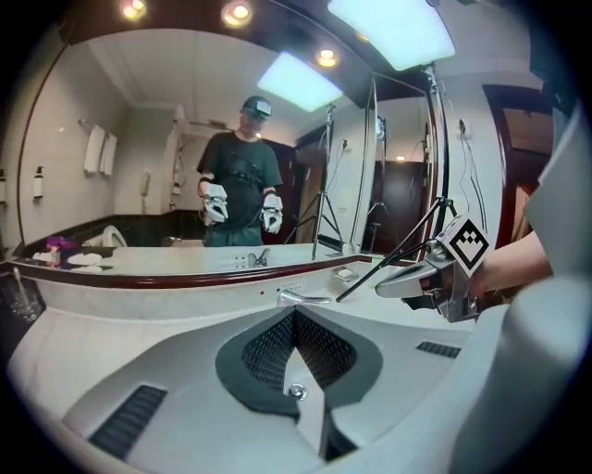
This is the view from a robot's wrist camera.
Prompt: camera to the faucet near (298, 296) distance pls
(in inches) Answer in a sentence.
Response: Its depth is about 11.9 inches.

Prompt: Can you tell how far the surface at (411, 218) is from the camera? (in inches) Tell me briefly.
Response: 27.7 inches, roughly.

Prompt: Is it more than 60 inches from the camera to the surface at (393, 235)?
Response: Nope.

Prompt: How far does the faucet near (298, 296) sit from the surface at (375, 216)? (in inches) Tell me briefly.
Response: About 32.2 inches apart.

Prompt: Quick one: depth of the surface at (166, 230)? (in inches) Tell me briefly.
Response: 57.0 inches, roughly.

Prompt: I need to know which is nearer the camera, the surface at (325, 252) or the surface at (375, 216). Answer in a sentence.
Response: The surface at (375, 216) is in front.

